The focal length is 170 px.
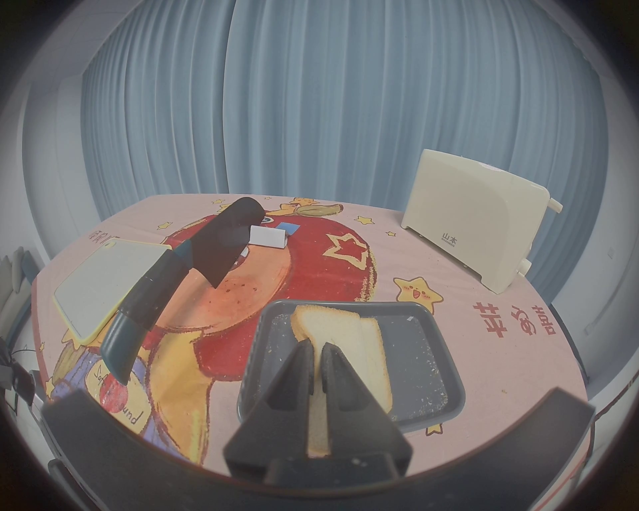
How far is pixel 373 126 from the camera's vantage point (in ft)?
2.261

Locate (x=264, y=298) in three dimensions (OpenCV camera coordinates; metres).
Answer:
(-0.056, 0.044, 0.171)

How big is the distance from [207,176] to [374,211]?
1098 millimetres

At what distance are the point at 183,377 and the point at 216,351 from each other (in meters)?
0.036

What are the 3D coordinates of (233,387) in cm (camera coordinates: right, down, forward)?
(-6.2, 9.5, 9.8)

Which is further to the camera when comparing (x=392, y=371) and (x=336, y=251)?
(x=336, y=251)

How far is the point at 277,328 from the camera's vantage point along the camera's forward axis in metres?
0.137

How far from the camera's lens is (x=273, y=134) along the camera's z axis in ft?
2.609

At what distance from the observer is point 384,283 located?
0.197 metres

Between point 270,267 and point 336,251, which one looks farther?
point 336,251

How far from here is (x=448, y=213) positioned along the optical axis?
0.232 metres

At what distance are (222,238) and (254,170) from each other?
2.966 feet

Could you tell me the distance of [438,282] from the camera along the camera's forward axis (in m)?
0.200

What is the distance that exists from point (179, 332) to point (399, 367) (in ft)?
0.636

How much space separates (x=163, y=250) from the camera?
0.733 ft

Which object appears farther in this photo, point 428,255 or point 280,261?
point 428,255

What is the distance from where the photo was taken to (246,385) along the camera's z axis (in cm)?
9.2

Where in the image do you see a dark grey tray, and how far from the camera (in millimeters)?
[425, 393], 92 millimeters
